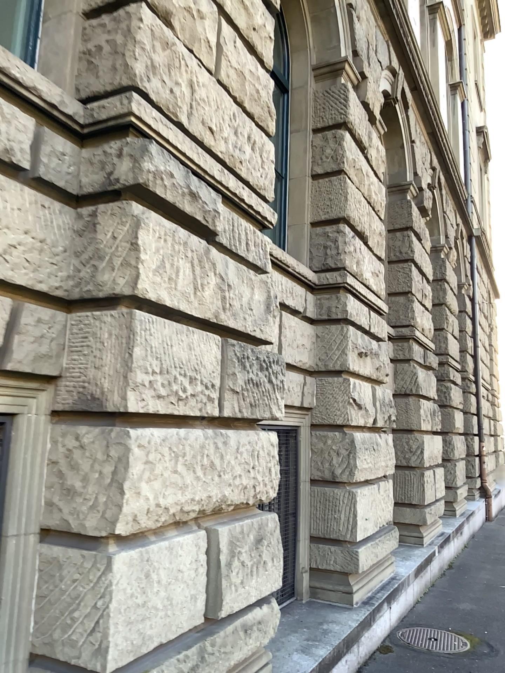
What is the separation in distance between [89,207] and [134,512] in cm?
137

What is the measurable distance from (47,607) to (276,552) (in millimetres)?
1530

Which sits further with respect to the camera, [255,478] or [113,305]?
[255,478]

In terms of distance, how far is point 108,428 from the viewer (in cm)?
239

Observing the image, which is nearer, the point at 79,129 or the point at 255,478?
the point at 79,129

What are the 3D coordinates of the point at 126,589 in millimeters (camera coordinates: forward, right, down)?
(2283, -508, 1053)

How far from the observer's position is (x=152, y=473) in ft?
8.01

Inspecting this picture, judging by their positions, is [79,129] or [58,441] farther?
[79,129]

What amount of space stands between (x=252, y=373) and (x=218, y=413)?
44 centimetres

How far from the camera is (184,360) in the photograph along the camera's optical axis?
2.75 metres

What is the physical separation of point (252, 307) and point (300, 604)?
8.97 ft

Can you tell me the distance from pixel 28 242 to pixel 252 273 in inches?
62.2

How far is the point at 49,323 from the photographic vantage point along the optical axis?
2490 millimetres

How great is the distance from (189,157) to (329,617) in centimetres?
372

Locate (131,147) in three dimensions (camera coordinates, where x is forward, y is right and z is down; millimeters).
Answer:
(2580, -550, -834)

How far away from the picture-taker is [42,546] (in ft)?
7.79

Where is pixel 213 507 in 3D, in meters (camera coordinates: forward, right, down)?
(2.95, -0.20, 0.94)

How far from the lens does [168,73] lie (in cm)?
294

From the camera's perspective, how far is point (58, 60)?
282 cm

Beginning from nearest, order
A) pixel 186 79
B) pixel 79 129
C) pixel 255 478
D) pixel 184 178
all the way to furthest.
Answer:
pixel 79 129
pixel 184 178
pixel 186 79
pixel 255 478

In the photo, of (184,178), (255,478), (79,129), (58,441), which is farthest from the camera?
(255,478)

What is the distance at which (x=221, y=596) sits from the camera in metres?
2.91

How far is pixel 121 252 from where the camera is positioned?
2.52 m
